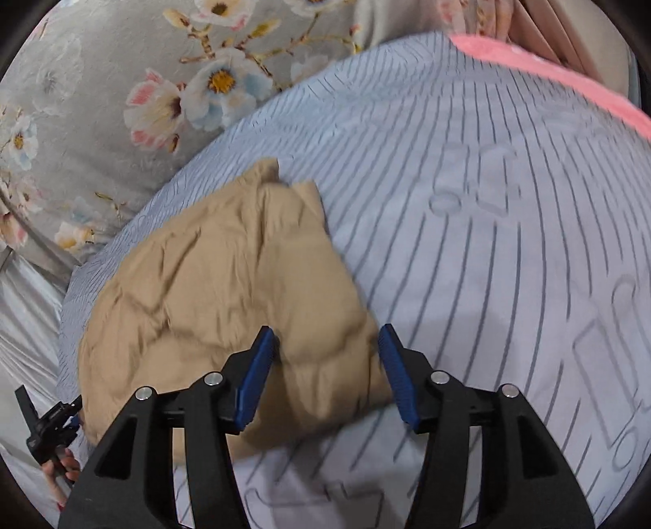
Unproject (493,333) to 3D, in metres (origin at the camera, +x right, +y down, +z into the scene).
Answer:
(0.091, 0.037, 0.111)

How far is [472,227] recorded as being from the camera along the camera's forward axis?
0.15m

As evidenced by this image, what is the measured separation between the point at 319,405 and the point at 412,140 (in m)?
0.26

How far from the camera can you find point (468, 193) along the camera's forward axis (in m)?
0.17

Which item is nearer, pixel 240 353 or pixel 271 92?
pixel 240 353

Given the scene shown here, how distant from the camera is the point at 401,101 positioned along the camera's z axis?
0.31 metres

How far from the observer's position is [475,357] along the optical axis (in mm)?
109

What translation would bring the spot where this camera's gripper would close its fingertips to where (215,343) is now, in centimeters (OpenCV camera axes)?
(-6.9, 1.2, 1.2)

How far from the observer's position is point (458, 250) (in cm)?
14.9

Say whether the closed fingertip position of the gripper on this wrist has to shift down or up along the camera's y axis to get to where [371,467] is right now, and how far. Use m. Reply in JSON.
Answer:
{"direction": "down", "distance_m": 0.069}

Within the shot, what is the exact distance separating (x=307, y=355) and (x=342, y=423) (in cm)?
4.9

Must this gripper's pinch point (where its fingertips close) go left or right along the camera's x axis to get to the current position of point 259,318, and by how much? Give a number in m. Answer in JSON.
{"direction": "left", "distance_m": 0.039}

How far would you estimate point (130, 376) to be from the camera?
0.14 meters

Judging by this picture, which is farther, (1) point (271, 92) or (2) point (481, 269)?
(1) point (271, 92)

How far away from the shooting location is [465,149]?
0.20 metres

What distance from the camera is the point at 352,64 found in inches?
16.97

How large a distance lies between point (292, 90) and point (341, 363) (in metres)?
0.59

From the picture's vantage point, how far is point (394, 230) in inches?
7.20

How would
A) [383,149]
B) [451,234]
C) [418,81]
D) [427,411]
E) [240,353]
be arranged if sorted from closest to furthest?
[427,411]
[240,353]
[451,234]
[383,149]
[418,81]

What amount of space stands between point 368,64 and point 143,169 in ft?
2.01

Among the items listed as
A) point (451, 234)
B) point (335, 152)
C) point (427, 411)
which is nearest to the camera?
point (427, 411)

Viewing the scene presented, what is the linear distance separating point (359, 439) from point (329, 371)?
0.05 m

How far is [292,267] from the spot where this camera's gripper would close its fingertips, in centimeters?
4.2

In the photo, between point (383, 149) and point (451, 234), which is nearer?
point (451, 234)

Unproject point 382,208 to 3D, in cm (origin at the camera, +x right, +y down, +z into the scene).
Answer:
(4.7, -4.7, 20.1)

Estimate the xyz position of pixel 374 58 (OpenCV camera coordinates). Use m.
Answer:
(0.110, -0.464, 0.415)
